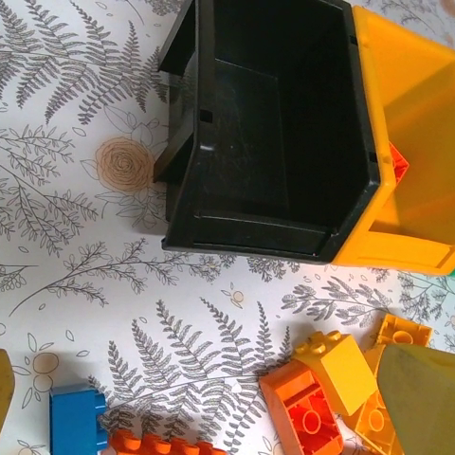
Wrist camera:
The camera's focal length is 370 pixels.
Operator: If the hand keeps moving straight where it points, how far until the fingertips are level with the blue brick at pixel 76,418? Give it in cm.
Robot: 4.3 cm.
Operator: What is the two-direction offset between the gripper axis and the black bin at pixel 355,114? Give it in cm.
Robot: Right: 10.4 cm, up: 3.5 cm.
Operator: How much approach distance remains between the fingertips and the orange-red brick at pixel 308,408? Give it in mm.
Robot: 85 mm.
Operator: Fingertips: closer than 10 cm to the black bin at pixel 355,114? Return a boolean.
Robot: False
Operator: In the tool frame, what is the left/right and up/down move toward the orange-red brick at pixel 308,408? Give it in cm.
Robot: Right: 7.2 cm, down: 12.6 cm.
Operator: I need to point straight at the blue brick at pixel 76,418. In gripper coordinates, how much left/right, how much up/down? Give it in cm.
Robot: Left: 5.3 cm, down: 8.0 cm.
